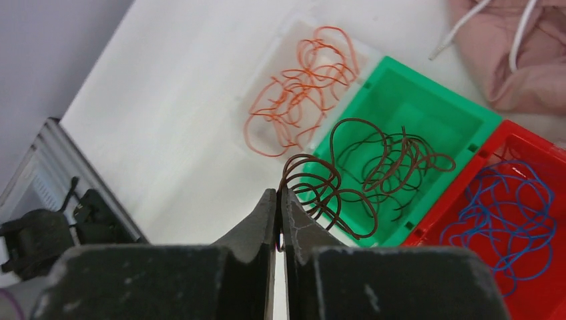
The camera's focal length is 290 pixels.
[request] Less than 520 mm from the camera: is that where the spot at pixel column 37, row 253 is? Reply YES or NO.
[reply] YES
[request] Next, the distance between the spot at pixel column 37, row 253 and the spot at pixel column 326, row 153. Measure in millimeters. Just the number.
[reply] 389
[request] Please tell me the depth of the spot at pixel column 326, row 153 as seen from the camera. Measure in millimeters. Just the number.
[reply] 306
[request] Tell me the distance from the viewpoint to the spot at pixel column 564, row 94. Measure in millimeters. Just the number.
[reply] 243
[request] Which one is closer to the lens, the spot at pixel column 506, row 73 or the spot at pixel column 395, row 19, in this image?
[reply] spot at pixel column 506, row 73
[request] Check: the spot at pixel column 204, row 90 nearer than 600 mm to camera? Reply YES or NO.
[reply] YES
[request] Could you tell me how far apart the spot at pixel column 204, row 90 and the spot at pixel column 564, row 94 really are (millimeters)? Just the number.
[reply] 429
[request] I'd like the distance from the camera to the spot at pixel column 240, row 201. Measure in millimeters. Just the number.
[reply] 418
